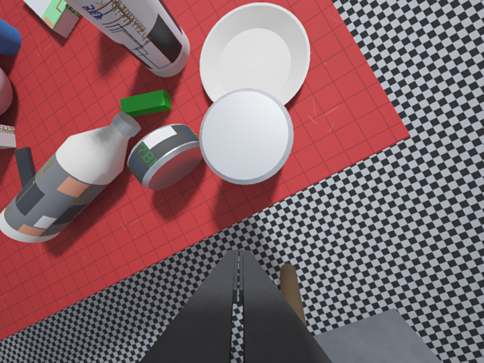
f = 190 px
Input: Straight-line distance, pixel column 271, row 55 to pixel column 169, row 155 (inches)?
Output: 7.1
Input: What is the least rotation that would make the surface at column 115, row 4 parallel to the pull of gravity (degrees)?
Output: 0
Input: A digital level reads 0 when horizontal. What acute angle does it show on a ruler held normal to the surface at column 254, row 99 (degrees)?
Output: 90
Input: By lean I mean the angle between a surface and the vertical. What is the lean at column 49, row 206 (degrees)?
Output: 51
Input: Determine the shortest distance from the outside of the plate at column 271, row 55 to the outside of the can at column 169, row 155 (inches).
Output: 1.8
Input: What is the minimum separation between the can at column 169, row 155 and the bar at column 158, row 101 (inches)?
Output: 2.0
